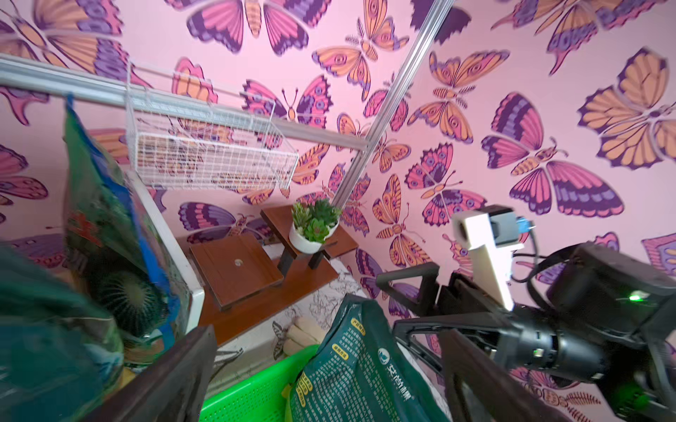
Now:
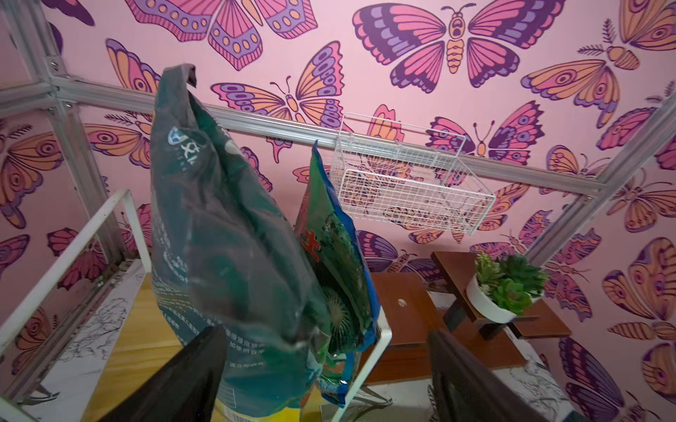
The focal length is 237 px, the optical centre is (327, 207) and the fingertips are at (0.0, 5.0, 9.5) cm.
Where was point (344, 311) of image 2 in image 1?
[145, 289]
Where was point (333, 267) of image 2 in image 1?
[121, 248]
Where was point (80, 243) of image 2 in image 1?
out of view
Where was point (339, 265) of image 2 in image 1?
[126, 244]
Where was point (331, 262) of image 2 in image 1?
[116, 242]
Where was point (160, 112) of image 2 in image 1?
out of view
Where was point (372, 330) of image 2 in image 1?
[177, 295]
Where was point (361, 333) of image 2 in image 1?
[164, 303]
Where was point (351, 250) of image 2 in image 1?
[128, 224]
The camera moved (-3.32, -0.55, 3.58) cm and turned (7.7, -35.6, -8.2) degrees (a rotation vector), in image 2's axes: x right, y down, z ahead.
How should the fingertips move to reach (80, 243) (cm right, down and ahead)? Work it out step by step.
Match in image 1: out of view, so can't triangulate
Depth ≈ 22.2 cm
Right of the camera ≈ -23.2 cm
Down from the camera ≈ 3.2 cm
From the fingertips = (right, down, depth) − fingertips = (-23.2, 3.2, 22.2) − (0.0, 5.0, 9.5) = (-23.2, -1.8, 12.7) cm
Would closing now pinch that exact spot? no
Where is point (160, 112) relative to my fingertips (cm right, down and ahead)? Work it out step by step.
Match in image 1: out of view, so can't triangulate
Depth ≈ 12.1 cm
Right of the camera ≈ -8.5 cm
Down from the camera ≈ -4.5 cm
From the fingertips = (right, down, depth) − fingertips = (-8.5, -4.5, 12.1) − (0.0, 5.0, 9.5) = (-8.5, -9.5, 2.6) cm
Would closing now pinch that exact spot? no
